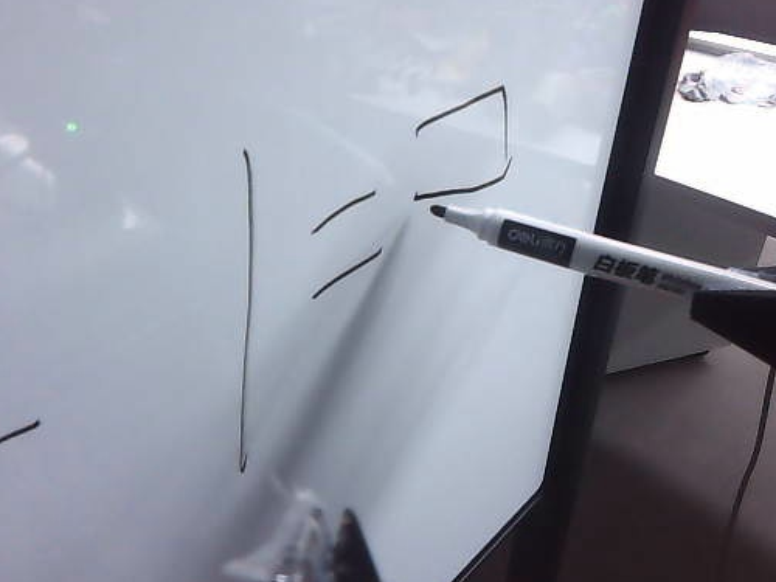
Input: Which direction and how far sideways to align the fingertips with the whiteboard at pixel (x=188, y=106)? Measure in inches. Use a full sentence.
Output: Seen from the wrist camera, the whiteboard at pixel (x=188, y=106) is offset from the fingertips by 1.9 in to the left.
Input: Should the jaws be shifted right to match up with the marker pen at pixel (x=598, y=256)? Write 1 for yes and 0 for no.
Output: 1
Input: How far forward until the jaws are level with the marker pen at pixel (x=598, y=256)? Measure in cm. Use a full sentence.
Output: The forward offset of the marker pen at pixel (x=598, y=256) from the gripper's fingertips along the gripper's axis is 16.5 cm.
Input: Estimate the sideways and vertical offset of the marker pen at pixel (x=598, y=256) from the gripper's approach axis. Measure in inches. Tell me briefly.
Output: It's 3.2 in to the right and 1.9 in down.
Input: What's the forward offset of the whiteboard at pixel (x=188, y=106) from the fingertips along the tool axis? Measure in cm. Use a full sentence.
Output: Along the tool axis, the whiteboard at pixel (x=188, y=106) sits beyond the tool tip by 12.3 cm.
